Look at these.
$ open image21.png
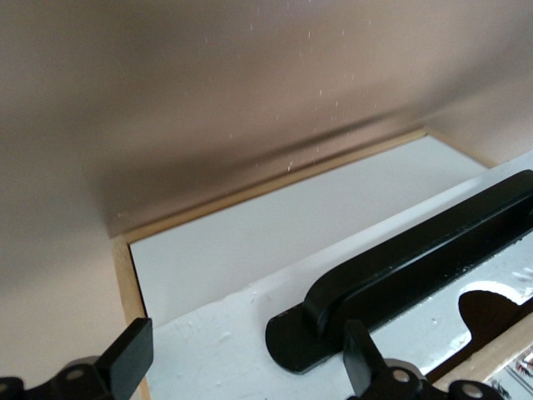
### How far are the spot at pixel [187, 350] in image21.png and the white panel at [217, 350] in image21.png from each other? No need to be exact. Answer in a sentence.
The real-world distance between the spot at pixel [187, 350] in image21.png and the white panel at [217, 350] in image21.png is approximately 17 mm.

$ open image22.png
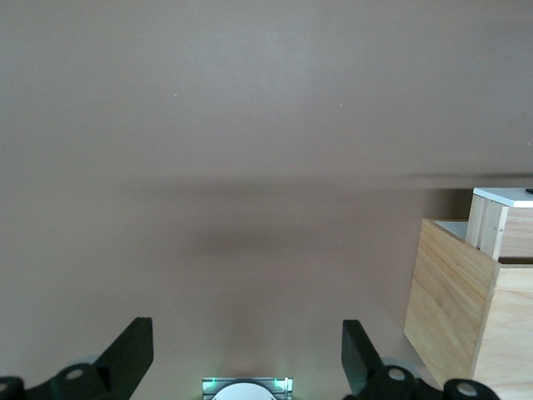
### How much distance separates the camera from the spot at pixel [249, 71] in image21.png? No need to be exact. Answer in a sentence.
Looking through the camera, the spot at pixel [249, 71] in image21.png is about 232 mm away.

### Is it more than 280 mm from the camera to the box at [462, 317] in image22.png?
Yes.

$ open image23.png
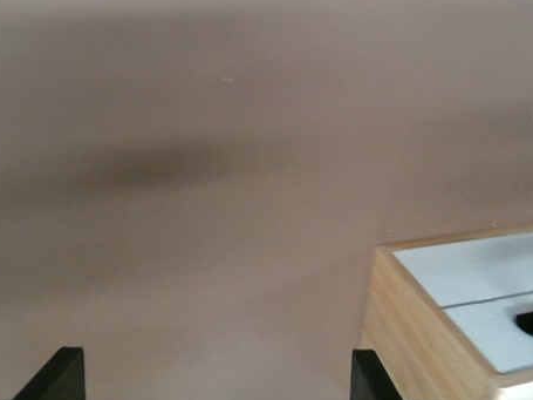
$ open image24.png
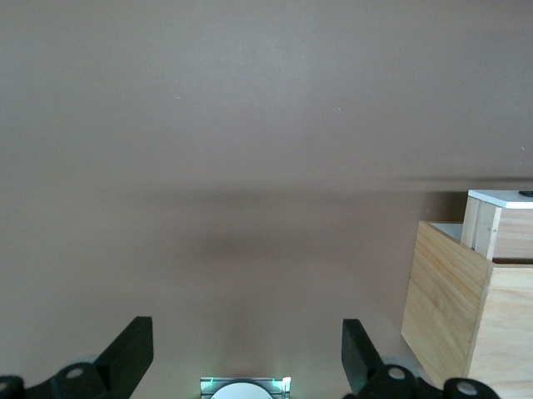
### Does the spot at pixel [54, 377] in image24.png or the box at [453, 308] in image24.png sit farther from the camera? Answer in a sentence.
Comparing how far the spot at pixel [54, 377] in image24.png and the box at [453, 308] in image24.png are from the camera, the farther is the box at [453, 308] in image24.png.

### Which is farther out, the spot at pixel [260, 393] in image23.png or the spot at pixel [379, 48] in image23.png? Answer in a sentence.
From the camera's viewpoint, the farther of the spot at pixel [260, 393] in image23.png and the spot at pixel [379, 48] in image23.png is the spot at pixel [260, 393] in image23.png.

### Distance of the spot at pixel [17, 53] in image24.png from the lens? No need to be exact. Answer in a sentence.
Seen from the camera, the spot at pixel [17, 53] in image24.png lies at a depth of 512 mm.

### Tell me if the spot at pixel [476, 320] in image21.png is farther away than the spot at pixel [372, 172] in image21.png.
No.

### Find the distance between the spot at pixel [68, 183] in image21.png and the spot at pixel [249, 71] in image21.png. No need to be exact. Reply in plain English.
Straight-line distance, the spot at pixel [68, 183] in image21.png to the spot at pixel [249, 71] in image21.png: 147 mm.

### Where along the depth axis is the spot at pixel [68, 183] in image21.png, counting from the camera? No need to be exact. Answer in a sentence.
The z-distance from the camera to the spot at pixel [68, 183] in image21.png is 214 mm.

